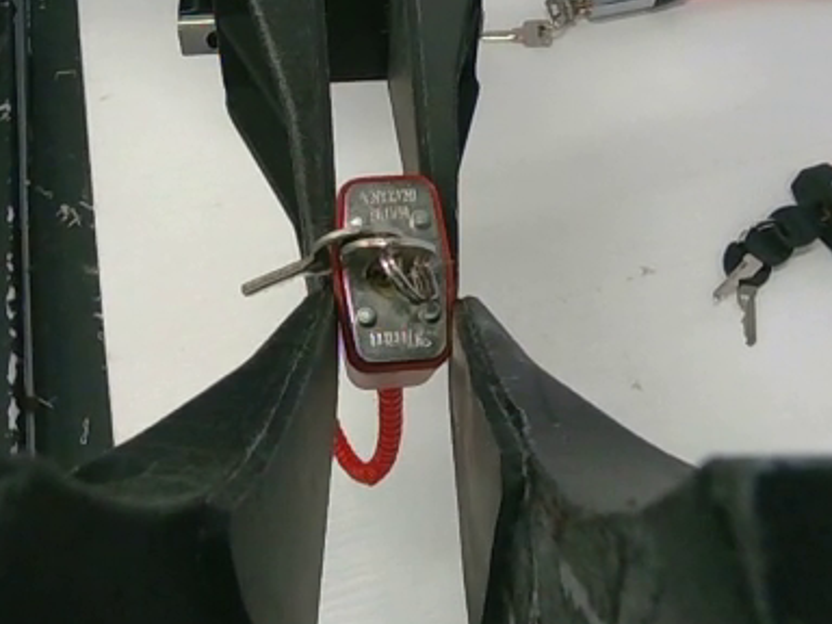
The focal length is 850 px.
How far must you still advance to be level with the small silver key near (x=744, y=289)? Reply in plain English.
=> Around 15.1 cm forward.
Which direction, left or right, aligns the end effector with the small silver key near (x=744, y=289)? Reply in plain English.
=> right
